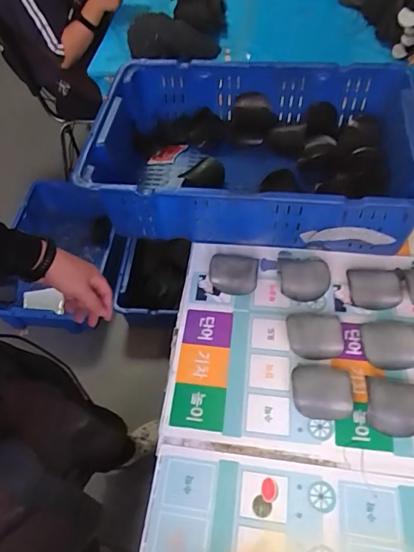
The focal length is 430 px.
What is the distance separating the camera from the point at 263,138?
1.081 meters

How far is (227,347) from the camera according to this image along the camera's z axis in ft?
2.547

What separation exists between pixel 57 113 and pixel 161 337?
1068mm

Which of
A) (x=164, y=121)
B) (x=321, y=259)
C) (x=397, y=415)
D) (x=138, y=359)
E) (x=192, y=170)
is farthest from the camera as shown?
(x=138, y=359)

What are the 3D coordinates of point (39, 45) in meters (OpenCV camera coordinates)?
(-0.616, -0.848, 1.563)

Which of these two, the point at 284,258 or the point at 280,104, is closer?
the point at 284,258

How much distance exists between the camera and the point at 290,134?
3.472ft

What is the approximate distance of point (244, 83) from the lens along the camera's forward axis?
108.0 centimetres

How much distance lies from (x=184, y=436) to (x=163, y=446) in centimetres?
3.7

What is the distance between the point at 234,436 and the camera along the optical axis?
2.264 ft

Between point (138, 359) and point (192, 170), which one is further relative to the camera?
point (138, 359)

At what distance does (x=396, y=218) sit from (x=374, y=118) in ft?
1.004

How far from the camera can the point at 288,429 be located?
69.2cm

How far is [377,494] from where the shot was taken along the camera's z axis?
0.642 metres

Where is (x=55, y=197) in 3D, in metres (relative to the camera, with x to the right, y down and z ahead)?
(-0.701, -0.366, 1.986)

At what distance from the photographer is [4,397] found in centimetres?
43.0

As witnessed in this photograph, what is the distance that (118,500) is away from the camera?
133.9cm

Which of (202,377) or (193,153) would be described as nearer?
(202,377)

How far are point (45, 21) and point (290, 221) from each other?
1.292 metres

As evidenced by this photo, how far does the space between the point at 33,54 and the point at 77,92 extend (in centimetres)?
20.2

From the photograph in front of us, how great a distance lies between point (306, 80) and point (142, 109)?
0.427m

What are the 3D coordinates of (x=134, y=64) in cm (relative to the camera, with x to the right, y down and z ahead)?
(-17.8, -51.9, 104.5)

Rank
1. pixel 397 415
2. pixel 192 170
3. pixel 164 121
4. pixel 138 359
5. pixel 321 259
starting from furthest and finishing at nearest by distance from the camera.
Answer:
1. pixel 138 359
2. pixel 164 121
3. pixel 192 170
4. pixel 321 259
5. pixel 397 415
